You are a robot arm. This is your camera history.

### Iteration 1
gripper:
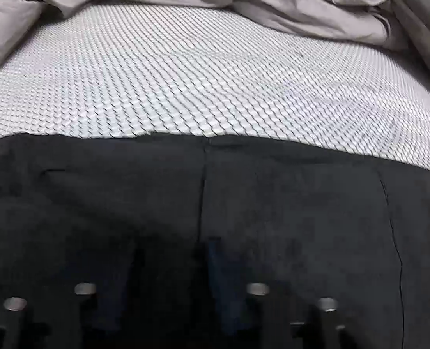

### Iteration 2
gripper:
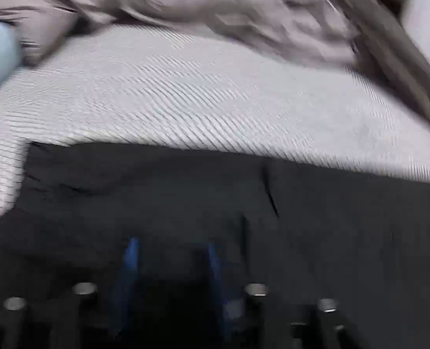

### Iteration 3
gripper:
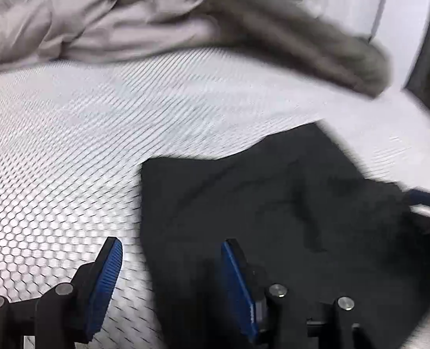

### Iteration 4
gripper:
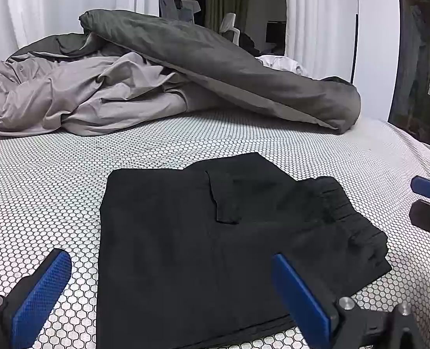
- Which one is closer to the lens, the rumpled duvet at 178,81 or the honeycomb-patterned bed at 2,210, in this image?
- The honeycomb-patterned bed.
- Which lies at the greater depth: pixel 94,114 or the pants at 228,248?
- Pixel 94,114.
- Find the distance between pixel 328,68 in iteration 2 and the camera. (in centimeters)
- Approximately 53.8 centimetres.
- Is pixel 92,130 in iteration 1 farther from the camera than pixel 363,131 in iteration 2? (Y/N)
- N.
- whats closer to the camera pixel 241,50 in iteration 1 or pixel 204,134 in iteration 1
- Pixel 204,134 in iteration 1.
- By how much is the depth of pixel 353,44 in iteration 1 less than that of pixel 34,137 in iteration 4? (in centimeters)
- 16.6 centimetres.
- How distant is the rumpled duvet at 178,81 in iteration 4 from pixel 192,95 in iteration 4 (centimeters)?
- Approximately 6.1 centimetres.
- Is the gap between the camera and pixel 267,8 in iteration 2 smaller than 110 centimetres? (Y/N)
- Y.
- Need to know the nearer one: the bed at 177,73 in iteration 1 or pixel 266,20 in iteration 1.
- The bed at 177,73 in iteration 1.
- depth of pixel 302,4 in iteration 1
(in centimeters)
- Approximately 34.3 centimetres.
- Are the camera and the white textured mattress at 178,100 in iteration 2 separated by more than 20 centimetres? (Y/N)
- Y.
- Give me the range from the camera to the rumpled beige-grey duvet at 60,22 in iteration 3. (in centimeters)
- Approximately 35.2 centimetres.
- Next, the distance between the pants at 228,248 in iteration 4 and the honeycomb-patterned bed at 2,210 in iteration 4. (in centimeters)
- Approximately 38.1 centimetres.
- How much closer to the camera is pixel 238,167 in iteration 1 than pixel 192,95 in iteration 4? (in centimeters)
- 53.3 centimetres.
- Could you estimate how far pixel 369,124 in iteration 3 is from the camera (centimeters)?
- Approximately 47.5 centimetres.
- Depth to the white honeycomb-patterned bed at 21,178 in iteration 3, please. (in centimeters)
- Approximately 21.0 centimetres.
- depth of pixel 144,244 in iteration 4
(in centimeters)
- Approximately 25.8 centimetres.
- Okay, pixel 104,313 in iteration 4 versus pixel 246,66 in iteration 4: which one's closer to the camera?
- Pixel 104,313 in iteration 4.
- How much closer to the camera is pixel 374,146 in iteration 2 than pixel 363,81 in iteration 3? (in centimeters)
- 15.1 centimetres.
